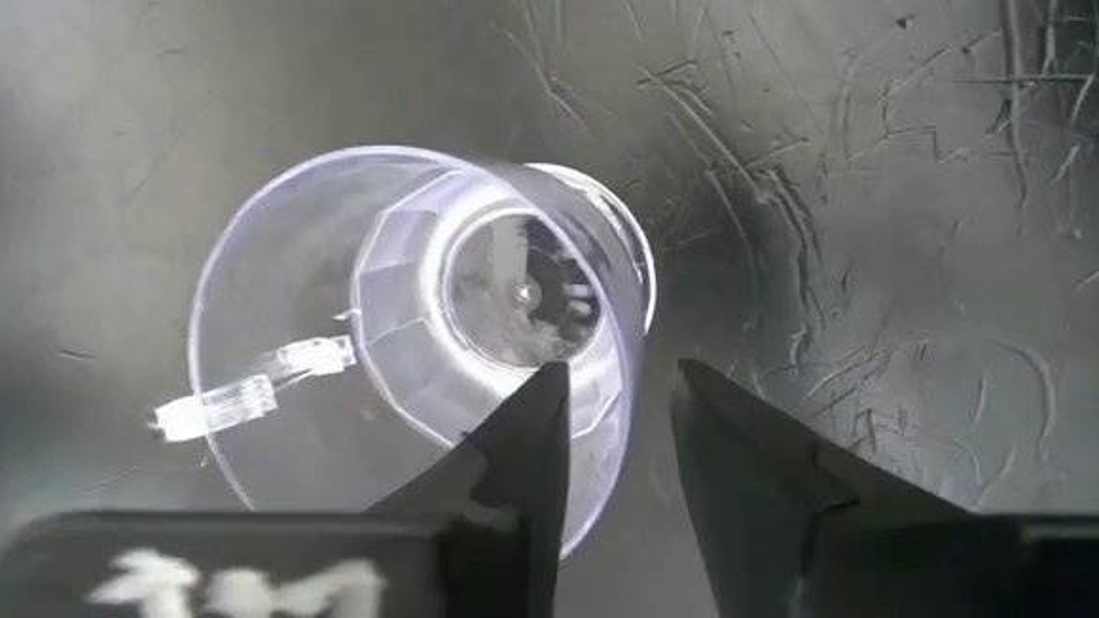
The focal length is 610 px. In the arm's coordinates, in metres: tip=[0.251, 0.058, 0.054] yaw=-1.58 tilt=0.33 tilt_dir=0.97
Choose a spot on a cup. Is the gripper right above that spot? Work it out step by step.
Cup: pixel (425, 315)
Spot straight below the gripper: (659, 311)
Gap right in the picture ~ -0.064 m
Gap up in the picture ~ -0.004 m
Picture right, in the arm's axes = (cos(yaw), sin(yaw)) = (cos(-1.58), sin(-1.58)) = (-0.009, -1.000)
Picture up, in the arm's axes = (-sin(yaw), cos(yaw)) = (1.000, -0.009)
Move = gap right * picture right + gap up * picture up = -0.064 * (-0.009, -1.000) + (-0.004) * (1.000, -0.009) = (-0.003, 0.064) m
Goal = tip + move = (0.251, 0.058) + (-0.003, 0.064) = (0.248, 0.122) m
Length of the move = sqrt((-0.003)**2 + 0.064**2) = 0.064 m
Lined up (within 0.02 m)? 0.064 >= 0.02, so no
